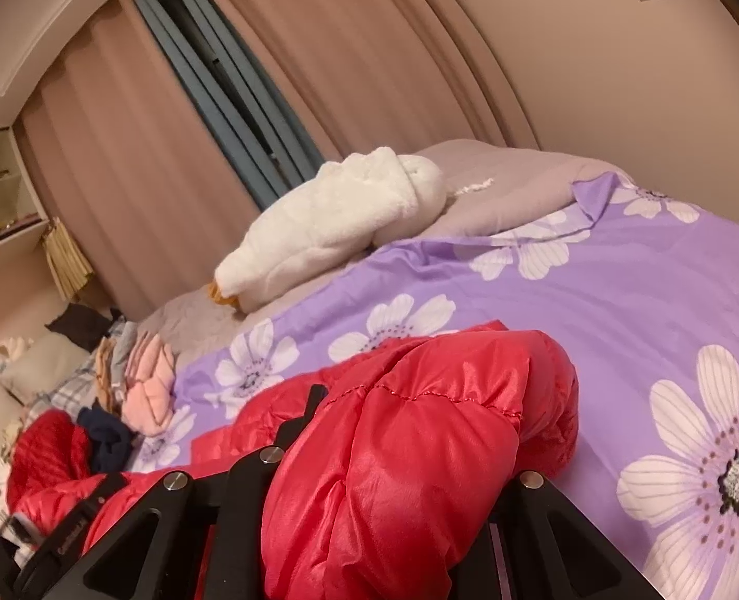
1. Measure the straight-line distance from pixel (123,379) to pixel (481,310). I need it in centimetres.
I'd say 76.3 centimetres.
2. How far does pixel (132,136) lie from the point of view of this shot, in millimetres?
The camera is 988 millimetres from pixel (132,136).
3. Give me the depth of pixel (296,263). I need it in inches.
The camera is 23.2 inches from pixel (296,263).
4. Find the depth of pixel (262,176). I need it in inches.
I'd estimate 45.0 inches.
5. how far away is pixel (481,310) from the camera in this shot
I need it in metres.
I'd say 0.390 metres.
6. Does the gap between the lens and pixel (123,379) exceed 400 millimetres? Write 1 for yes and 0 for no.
1
